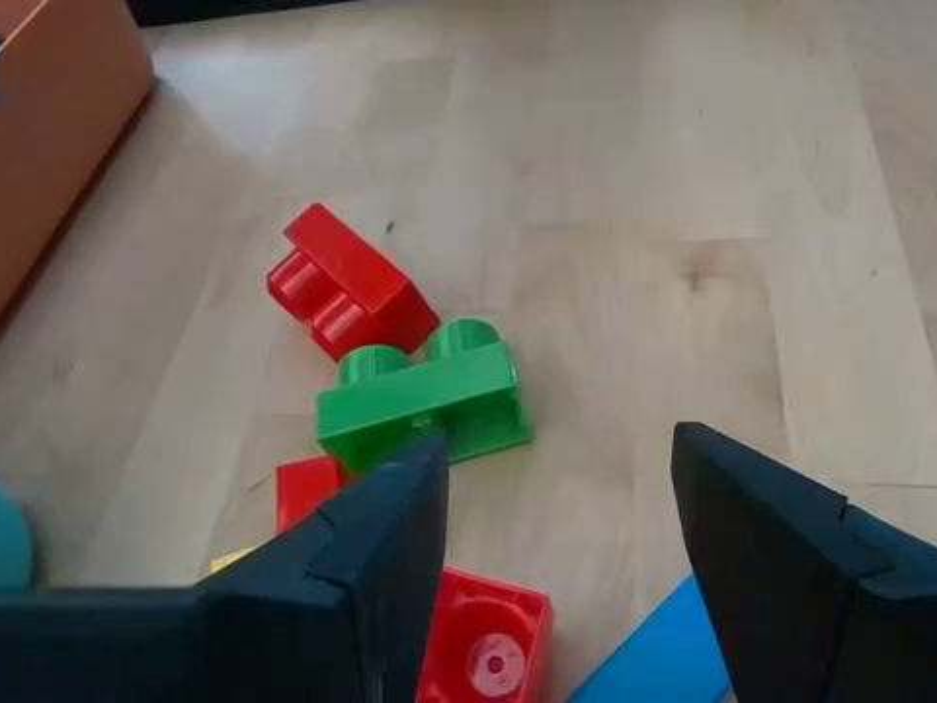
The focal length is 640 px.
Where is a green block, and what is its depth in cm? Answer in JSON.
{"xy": [401, 399], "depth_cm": 19.3}
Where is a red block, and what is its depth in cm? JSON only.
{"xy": [344, 291], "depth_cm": 22.3}
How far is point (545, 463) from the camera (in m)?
0.206
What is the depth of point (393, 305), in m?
0.217
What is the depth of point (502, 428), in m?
0.208
